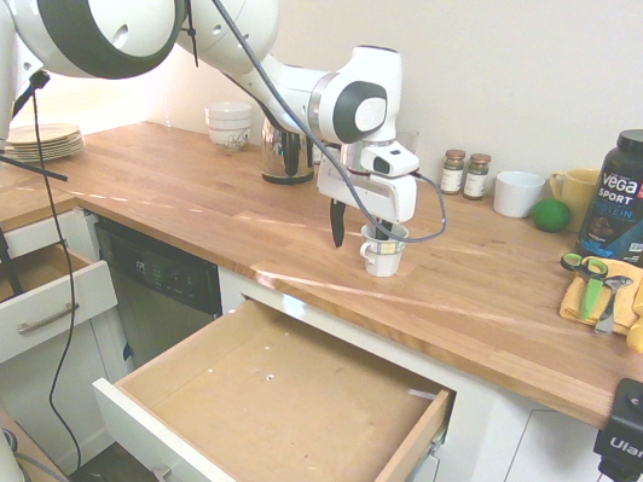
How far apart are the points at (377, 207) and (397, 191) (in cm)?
5.6
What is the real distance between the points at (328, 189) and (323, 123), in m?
0.209
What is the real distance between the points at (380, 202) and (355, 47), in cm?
23.3
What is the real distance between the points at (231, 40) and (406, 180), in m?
0.371
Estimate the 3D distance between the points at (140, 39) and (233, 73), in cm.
20.7
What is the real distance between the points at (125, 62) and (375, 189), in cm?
50.9
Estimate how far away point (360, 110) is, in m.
0.648
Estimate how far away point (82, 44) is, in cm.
32.8
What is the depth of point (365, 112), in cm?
65.6
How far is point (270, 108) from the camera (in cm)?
70.7
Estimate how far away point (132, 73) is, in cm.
35.8
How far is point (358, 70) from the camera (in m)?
0.656
